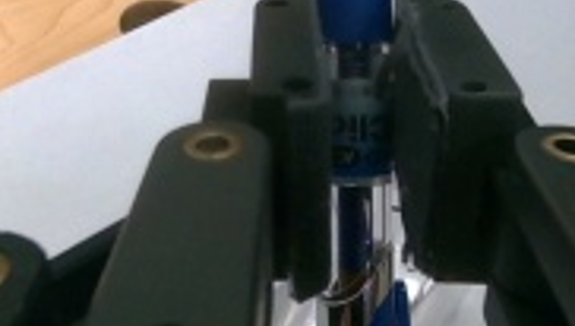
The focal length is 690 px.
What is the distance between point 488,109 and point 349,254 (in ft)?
0.11

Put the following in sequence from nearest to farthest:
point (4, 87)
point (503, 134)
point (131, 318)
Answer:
1. point (131, 318)
2. point (503, 134)
3. point (4, 87)

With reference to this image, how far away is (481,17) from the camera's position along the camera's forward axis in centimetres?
43.6

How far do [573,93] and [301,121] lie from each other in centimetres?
35.9

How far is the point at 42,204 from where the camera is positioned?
29.1 cm

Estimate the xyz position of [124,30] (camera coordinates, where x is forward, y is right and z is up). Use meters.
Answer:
(0.404, -0.096, 0.079)

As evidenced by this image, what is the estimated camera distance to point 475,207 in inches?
3.33

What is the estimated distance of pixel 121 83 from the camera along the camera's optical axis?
34.5 centimetres

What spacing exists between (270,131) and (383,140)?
0.081 feet

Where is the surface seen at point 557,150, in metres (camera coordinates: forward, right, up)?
(0.076, 0.030, 0.001)

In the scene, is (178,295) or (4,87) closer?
(178,295)

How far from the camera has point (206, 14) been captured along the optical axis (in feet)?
1.29

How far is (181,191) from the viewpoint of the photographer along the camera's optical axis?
0.07m

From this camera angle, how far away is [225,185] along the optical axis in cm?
7.2

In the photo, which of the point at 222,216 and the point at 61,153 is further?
the point at 61,153

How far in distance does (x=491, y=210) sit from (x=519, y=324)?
14 mm

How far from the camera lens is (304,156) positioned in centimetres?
8.2

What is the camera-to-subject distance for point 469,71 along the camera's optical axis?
8.4cm

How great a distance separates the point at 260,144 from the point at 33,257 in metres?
0.03

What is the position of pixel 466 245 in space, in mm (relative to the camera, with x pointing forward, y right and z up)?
(87, 23, -10)

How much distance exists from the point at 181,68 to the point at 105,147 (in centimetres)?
6.6

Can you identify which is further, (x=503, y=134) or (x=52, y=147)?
(x=52, y=147)

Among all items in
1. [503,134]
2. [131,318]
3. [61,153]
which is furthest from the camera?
[61,153]
